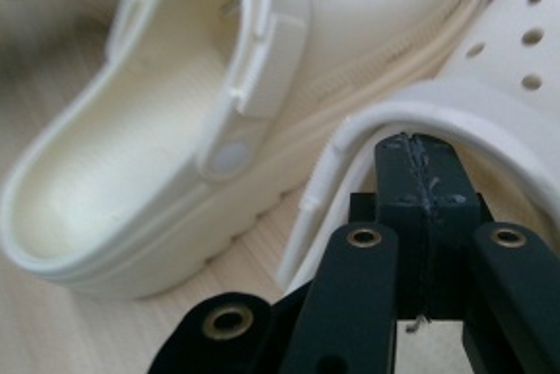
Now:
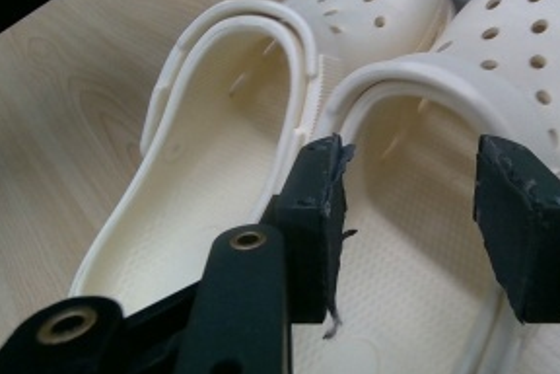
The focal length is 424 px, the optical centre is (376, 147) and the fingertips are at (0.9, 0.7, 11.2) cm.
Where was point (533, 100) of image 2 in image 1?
out of view
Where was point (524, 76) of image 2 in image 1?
out of view
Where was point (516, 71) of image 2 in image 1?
out of view
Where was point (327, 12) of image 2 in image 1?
out of view
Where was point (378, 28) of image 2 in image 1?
out of view
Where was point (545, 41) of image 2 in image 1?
out of view
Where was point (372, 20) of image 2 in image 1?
out of view
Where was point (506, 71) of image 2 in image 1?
[552, 91]
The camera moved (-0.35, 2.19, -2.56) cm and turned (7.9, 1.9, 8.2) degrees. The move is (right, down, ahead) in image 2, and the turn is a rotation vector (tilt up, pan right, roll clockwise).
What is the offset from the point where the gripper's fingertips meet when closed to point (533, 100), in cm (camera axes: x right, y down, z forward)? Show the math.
Same point in image 1: out of view, so can't triangulate
Estimated depth ≈ 16.2 cm
Right of the camera = (x - centre x) · depth / focal length = (533 - 376) · 16.2 / 424 = 6.0 cm
Down from the camera = (y - centre y) · depth / focal length = (100 - 147) · 16.2 / 424 = -1.8 cm
Offset = (right, down, depth) - fingertips = (6.0, -1.8, 16.2) - (0.9, 0.7, 11.2) = (5.1, -2.5, 5.0) cm
Between the fingers? no
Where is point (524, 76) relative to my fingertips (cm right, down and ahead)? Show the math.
Same point in image 1: out of view, so can't triangulate
Estimated depth ≈ 16.8 cm
Right of the camera = (x - centre x) · depth / focal length = (524 - 376) · 16.8 / 424 = 5.9 cm
Down from the camera = (y - centre y) · depth / focal length = (76 - 147) · 16.8 / 424 = -2.8 cm
Offset = (right, down, depth) - fingertips = (5.9, -2.8, 16.8) - (0.9, 0.7, 11.2) = (5.0, -3.5, 5.6) cm
Between the fingers? no
